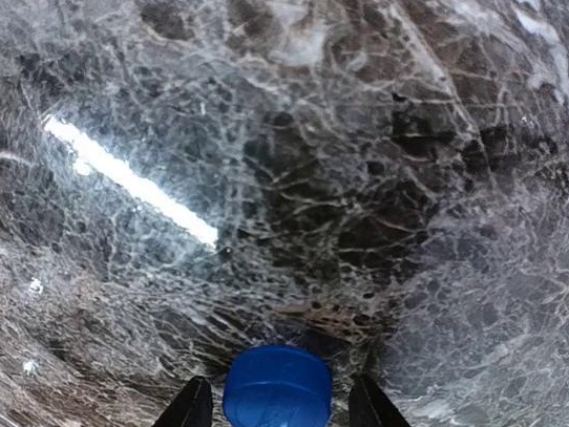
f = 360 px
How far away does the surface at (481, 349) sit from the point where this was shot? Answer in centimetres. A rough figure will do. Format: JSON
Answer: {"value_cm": 9}
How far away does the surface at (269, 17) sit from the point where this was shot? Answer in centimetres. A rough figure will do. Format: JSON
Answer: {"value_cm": 6}
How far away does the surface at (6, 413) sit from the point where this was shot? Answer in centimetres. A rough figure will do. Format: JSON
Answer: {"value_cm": 14}
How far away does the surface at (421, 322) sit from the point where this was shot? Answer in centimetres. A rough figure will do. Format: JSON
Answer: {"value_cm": 8}
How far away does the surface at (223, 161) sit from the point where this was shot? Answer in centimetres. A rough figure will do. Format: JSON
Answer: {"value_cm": 7}
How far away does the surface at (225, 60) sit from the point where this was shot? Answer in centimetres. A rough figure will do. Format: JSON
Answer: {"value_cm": 6}
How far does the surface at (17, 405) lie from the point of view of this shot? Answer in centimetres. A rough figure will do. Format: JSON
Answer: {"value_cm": 13}
